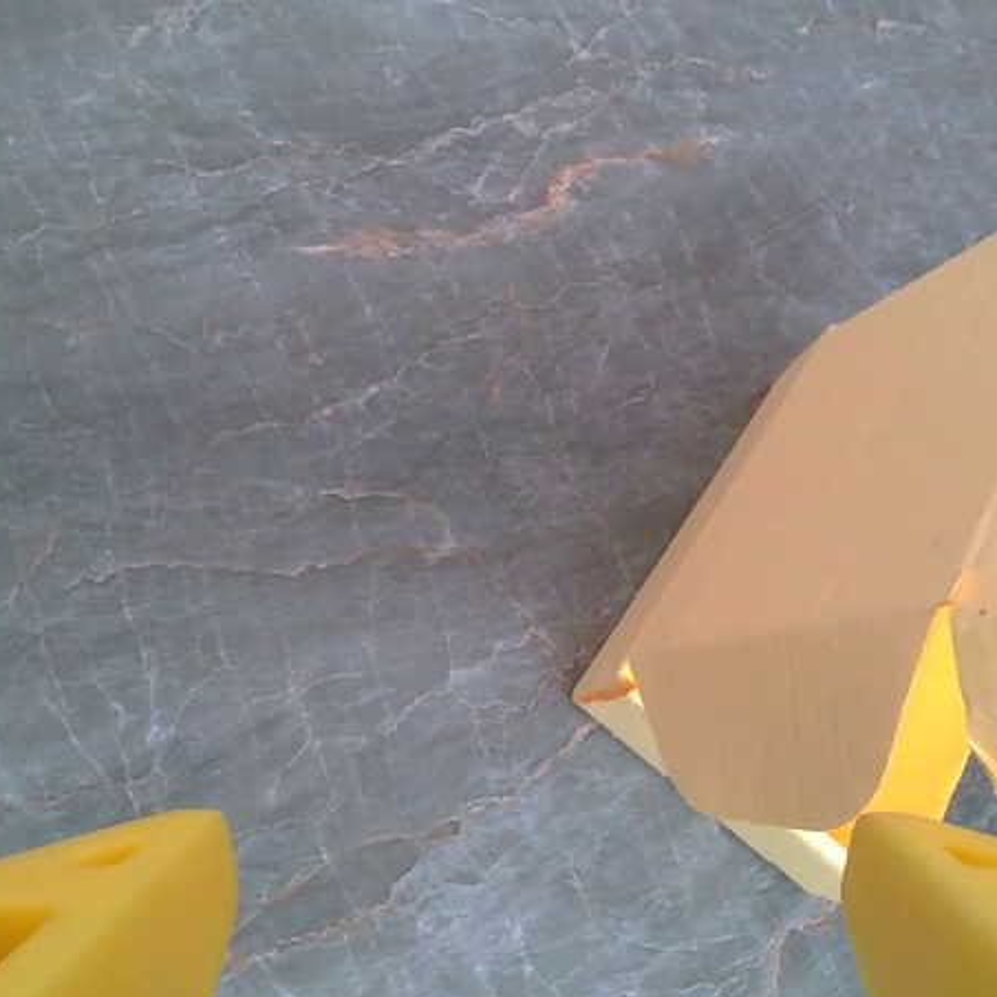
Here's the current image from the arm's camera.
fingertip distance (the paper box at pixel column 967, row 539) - 4.1 in
